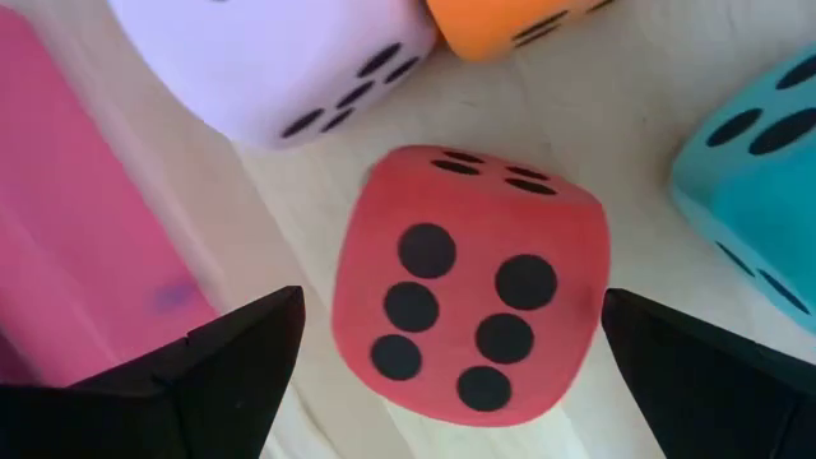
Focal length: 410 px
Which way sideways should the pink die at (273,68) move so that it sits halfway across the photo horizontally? right
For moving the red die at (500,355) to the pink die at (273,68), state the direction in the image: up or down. up
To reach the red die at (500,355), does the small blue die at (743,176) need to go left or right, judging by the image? left
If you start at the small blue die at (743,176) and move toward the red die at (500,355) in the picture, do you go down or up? down
